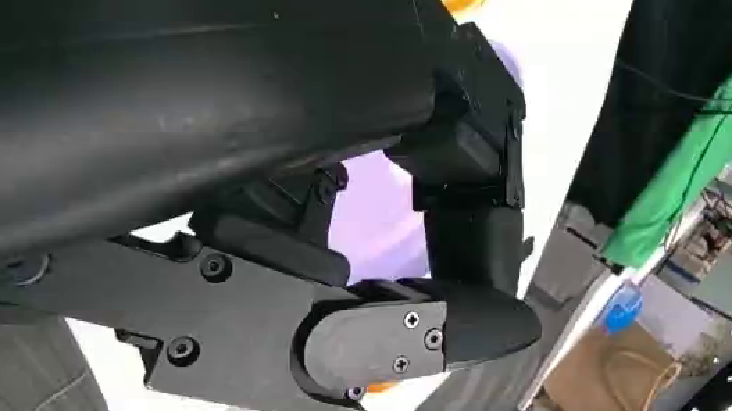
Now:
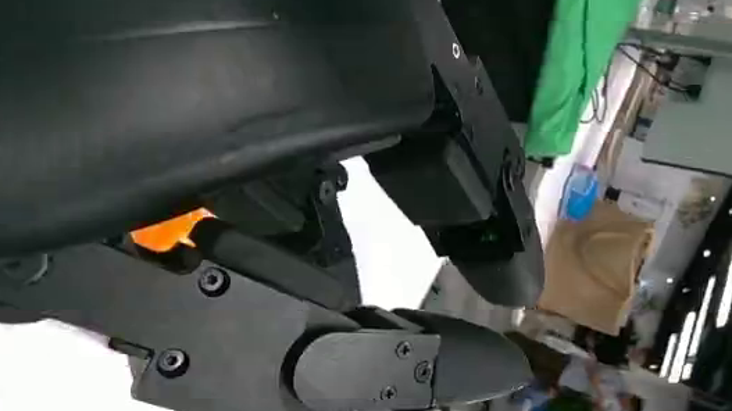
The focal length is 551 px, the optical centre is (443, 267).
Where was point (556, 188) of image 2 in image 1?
[605, 296]
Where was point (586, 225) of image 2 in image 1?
[618, 340]
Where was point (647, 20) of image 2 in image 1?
[727, 176]
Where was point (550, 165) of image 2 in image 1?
[617, 273]
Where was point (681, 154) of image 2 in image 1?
[730, 306]
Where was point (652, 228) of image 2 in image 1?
[677, 364]
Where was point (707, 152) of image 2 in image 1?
out of view
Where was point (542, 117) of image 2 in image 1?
[630, 227]
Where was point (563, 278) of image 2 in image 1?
[581, 382]
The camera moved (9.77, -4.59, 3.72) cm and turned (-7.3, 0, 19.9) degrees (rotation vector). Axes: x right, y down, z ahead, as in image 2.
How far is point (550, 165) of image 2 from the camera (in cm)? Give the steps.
Match in image 1: (617, 273)
Lens distortion: small
With the camera's turn undone = (617, 273) rotated by (7.3, 0, -19.9) degrees = (599, 143)
Shift in x = 599 - 550 = 49 px
Pixels from centre = 599 - 443 = 156 px
Depth = (focal length * move right - pixels from centre * move ahead) / shift = (551 * 9.77 - 156 * 3.72) / 49 = (5383.27 - 580.32) / 49 = 4802.95 / 49 = 98.0 cm
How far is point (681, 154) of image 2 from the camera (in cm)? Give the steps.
Match in image 1: (730, 306)
Lens distortion: small
With the camera's turn undone = (730, 306) rotated by (7.3, 0, -19.9) degrees = (717, 136)
Shift in x = 717 - 681 = 36 px
Pixels from centre = 717 - 443 = 274 px
Depth = (focal length * move right - pixels from centre * move ahead) / shift = (551 * 9.77 - 274 * 3.72) / 36 = (5383.27 - 1019.28) / 36 = 4363.99 / 36 = 121.2 cm
